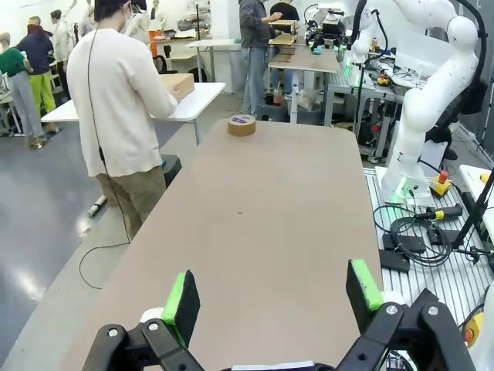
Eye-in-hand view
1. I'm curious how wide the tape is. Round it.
10 cm.
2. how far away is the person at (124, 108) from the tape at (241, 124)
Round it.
46 cm.
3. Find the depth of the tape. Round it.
105 cm.
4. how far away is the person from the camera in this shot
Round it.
99 cm.
